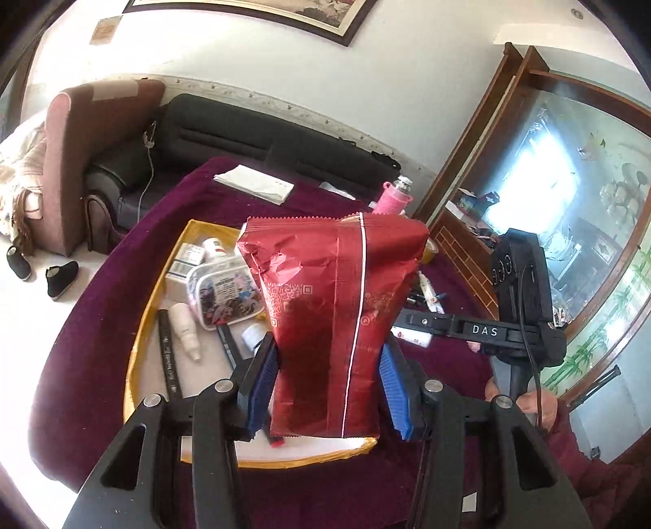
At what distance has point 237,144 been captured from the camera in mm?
1311

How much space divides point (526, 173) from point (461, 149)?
0.56m

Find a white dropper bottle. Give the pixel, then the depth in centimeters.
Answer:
(185, 330), 22.0 centimeters

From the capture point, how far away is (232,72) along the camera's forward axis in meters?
1.19

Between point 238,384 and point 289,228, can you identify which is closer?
point 238,384

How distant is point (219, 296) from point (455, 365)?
425 millimetres

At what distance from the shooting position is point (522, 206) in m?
1.17

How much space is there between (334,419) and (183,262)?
9.91 inches

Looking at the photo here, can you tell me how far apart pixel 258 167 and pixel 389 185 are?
0.42 m

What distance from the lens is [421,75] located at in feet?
4.42

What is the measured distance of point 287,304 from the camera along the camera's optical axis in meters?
0.10

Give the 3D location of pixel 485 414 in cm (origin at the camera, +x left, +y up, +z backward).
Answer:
(-5.5, -4.8, -6.3)

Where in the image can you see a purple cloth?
(94,358)

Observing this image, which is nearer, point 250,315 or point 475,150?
point 250,315

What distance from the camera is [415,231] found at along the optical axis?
0.10 m

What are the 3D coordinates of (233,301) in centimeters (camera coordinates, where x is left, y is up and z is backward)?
(10.2, -2.9, -26.2)

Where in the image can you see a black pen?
(168, 354)

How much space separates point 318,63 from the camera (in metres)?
1.25

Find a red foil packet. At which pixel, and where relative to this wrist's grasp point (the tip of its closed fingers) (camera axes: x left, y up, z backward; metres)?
[338,309], offset (-0.005, 0.021, 0.029)

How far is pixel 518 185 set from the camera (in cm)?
121.0

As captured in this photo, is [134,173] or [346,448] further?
[134,173]

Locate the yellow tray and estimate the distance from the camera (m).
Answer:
(140, 346), 0.173 m
